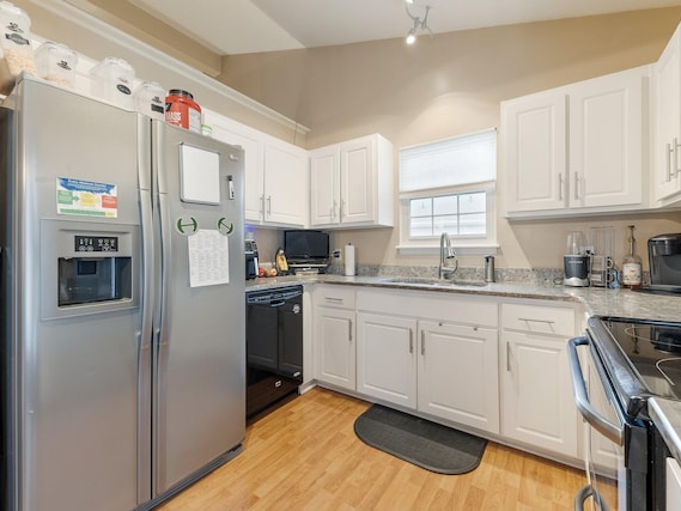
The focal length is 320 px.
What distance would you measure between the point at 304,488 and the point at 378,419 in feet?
2.51

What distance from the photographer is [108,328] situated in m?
1.34

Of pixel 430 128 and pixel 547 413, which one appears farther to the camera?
pixel 430 128

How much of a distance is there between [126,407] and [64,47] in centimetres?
162

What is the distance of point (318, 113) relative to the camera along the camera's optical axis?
344cm

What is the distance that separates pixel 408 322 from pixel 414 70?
225 cm

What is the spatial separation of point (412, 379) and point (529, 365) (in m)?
0.75

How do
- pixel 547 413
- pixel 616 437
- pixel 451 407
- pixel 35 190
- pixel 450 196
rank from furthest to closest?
1. pixel 450 196
2. pixel 451 407
3. pixel 547 413
4. pixel 35 190
5. pixel 616 437

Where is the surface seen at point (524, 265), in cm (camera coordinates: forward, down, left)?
(235, 7, -139)

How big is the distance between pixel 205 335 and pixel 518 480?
1813 mm

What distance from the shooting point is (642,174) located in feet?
5.78

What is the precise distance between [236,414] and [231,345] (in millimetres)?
425

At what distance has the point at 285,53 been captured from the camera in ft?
11.4

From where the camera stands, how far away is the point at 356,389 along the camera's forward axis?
2.49 metres

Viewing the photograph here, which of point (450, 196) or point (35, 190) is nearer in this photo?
point (35, 190)

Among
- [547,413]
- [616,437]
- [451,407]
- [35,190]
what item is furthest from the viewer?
[451,407]

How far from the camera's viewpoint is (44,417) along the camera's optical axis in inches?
46.0

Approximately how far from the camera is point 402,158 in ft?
9.62

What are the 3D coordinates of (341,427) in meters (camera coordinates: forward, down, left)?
(2.14, 1.17, -0.01)

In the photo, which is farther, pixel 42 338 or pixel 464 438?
pixel 464 438

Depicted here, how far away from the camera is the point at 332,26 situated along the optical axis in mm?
2905

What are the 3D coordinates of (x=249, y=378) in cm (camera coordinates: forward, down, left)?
(212, 82, 61)

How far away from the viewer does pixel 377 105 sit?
3.07 m
